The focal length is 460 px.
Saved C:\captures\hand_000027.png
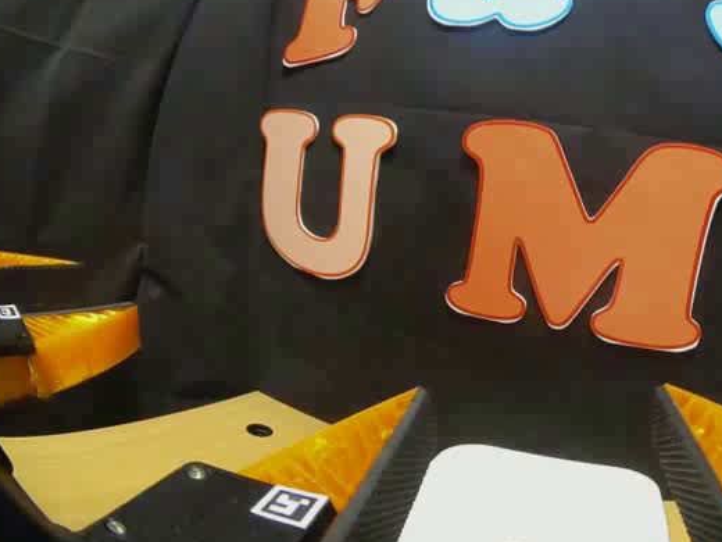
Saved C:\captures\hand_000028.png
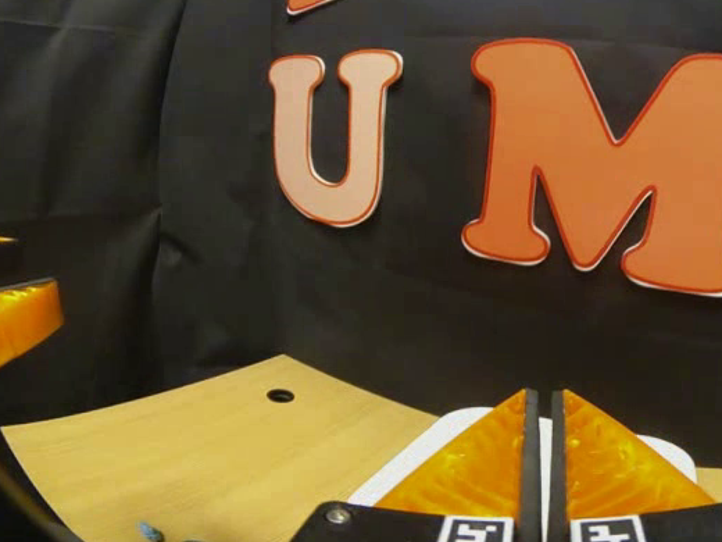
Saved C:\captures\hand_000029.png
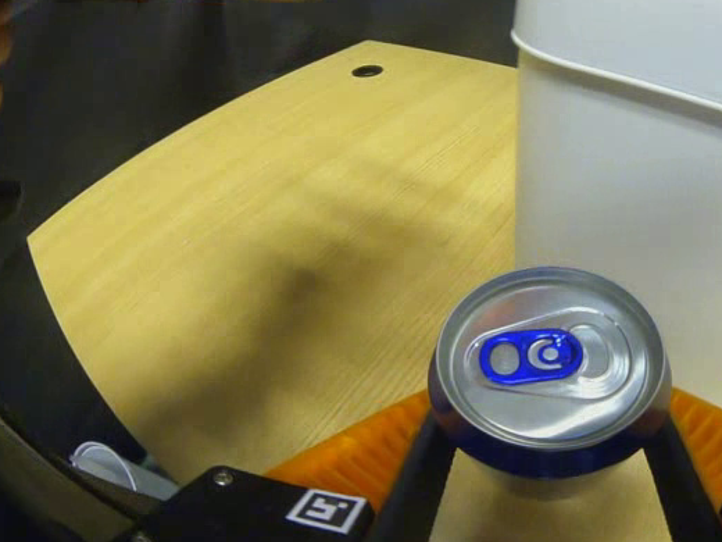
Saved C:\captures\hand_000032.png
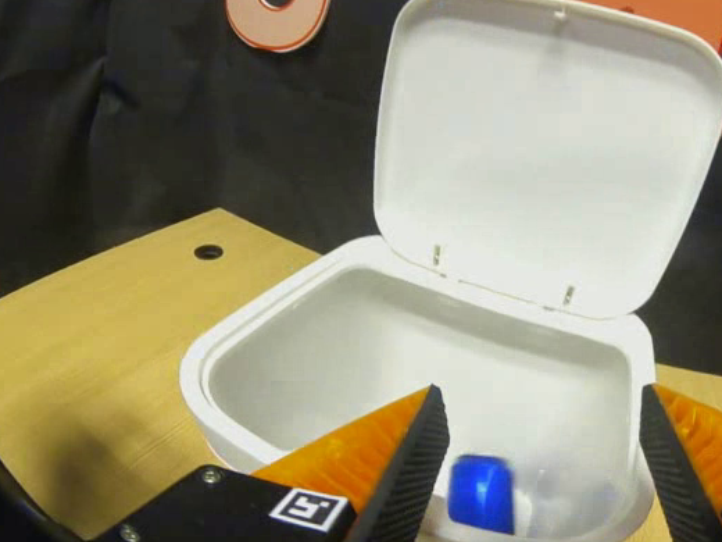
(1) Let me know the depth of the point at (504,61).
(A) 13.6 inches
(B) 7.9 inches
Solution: (B)
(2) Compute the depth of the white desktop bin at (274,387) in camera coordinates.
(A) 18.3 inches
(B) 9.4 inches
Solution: (B)
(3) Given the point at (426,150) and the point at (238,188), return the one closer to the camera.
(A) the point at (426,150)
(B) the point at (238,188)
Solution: (A)
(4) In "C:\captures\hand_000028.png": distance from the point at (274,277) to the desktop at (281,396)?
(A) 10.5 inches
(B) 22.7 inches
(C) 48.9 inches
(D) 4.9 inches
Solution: (A)
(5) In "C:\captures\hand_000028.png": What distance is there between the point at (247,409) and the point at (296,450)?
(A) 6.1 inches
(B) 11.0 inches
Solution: (A)
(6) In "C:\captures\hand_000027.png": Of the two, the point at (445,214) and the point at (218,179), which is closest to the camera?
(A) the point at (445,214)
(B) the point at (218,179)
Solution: (A)
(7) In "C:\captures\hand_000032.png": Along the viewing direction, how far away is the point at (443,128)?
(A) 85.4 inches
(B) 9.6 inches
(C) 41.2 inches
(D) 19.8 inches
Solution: (B)
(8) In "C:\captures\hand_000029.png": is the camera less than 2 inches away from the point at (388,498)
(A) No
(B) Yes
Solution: (A)
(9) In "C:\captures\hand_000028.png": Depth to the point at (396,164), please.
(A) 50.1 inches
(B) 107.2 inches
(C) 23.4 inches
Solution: (C)
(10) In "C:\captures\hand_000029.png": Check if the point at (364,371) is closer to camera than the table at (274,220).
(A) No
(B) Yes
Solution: (B)
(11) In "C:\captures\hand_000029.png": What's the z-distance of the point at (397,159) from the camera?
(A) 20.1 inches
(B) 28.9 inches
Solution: (A)
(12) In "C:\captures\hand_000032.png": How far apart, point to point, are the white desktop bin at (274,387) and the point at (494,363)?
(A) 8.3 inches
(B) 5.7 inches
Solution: (B)
